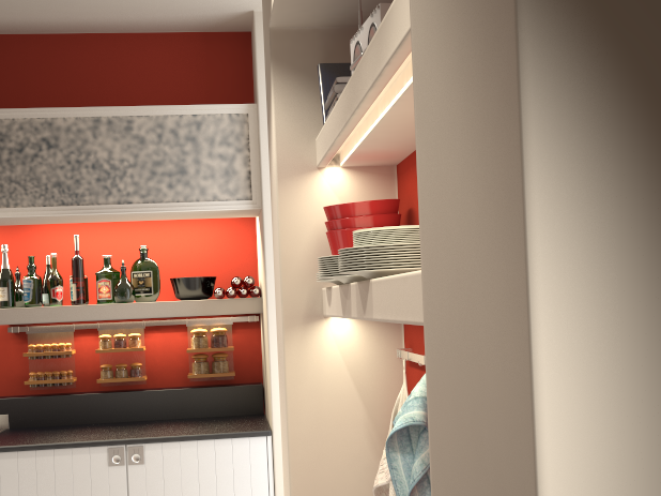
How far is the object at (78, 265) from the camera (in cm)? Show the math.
Opposite edges: (78, 234), (78, 304)
True size ≈ 37.1 cm
Size in the image = 304 − 234 = 70 px
Focal length ≈ 950 px
Distance from the camera = focal length × true size ÷ size in the image = 950 × 37.1 ÷ 70 = 503.5 cm
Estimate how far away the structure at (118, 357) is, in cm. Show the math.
Opposite edges: (121, 322), (121, 385)
True size ≈ 33.8 cm
Size in the image = 385 − 322 = 63 px
Distance from the camera = focal length × true size ÷ size in the image = 950 × 33.8 ÷ 63 = 509.7 cm
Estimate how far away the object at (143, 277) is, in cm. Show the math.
Opposite edges: (144, 244), (143, 301)
True size ≈ 30.6 cm
Size in the image = √((144 − 143)² + (301 − 244)²) = 57 px
Distance from the camera = focal length × true size ÷ size in the image = 950 × 30.6 ÷ 57 = 510.0 cm
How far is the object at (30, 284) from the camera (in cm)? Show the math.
Opposite edges: (32, 255), (32, 306)
True size ≈ 26.0 cm
Size in the image = 306 − 255 = 51 px
Distance from the camera = focal length × true size ÷ size in the image = 950 × 26.0 ÷ 51 = 484.3 cm
